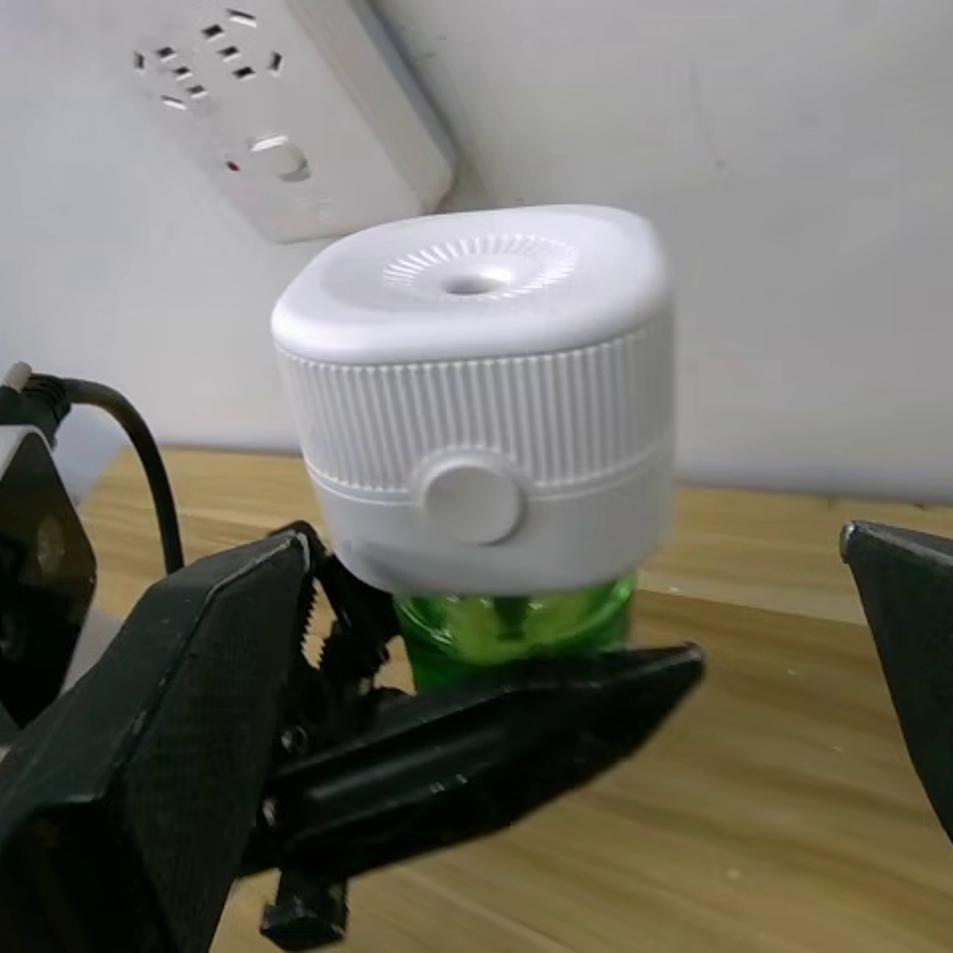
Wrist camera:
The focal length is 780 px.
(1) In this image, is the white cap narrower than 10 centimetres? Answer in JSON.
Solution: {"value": true}
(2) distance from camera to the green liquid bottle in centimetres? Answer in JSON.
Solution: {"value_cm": 12.4}
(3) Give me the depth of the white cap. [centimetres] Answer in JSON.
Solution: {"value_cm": 8.8}
